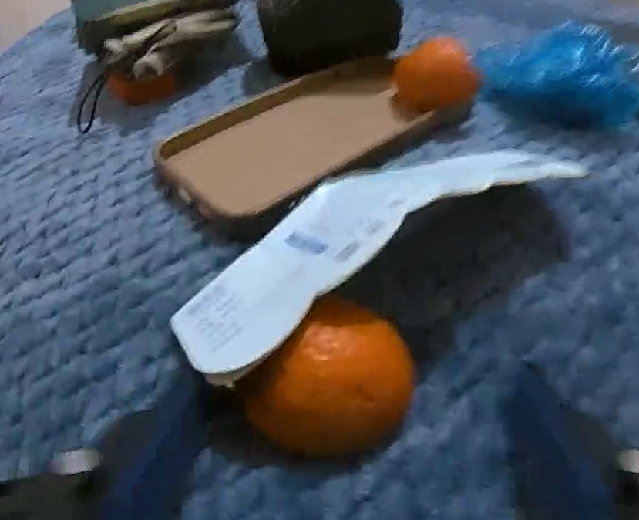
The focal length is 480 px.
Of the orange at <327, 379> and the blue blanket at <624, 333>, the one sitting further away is the blue blanket.
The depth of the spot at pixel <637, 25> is 29.3 cm.
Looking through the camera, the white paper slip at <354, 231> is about 12.0 cm away.
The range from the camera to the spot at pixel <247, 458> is 11.6 cm.
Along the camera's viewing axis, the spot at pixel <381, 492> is 10.7 cm out.
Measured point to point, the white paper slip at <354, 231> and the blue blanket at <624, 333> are 9.5 cm apart.
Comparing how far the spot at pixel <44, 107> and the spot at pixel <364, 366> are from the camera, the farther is the spot at pixel <44, 107>.
